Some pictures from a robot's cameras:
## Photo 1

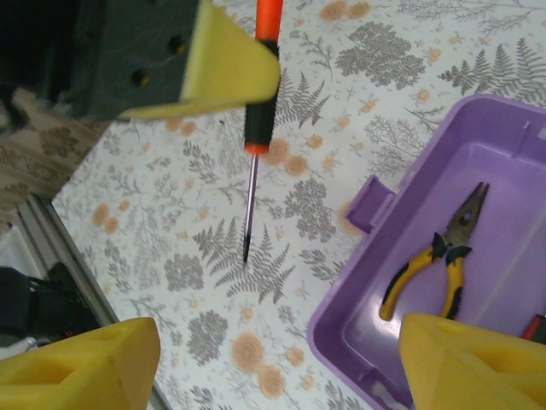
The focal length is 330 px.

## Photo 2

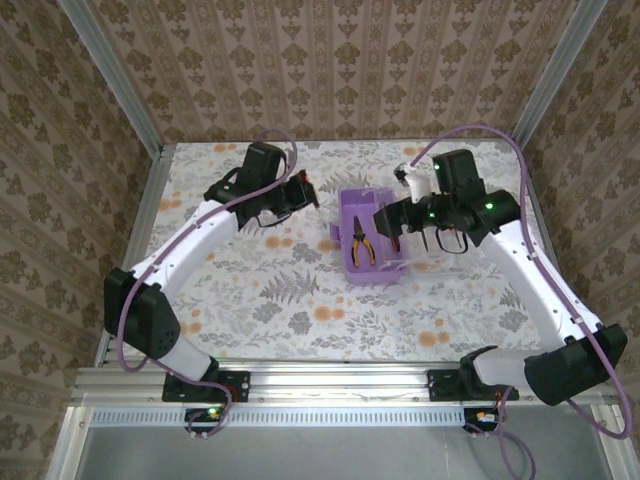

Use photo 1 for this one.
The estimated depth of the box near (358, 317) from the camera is 33 cm.
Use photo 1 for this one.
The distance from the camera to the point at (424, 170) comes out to 30 cm.
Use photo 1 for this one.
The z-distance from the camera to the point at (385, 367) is 31 cm.
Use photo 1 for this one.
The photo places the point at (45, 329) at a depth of 45 cm.
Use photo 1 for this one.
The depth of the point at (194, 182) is 50 cm.
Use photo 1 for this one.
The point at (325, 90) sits 45 cm from the camera.
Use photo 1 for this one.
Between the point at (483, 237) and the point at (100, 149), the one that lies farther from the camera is the point at (100, 149).
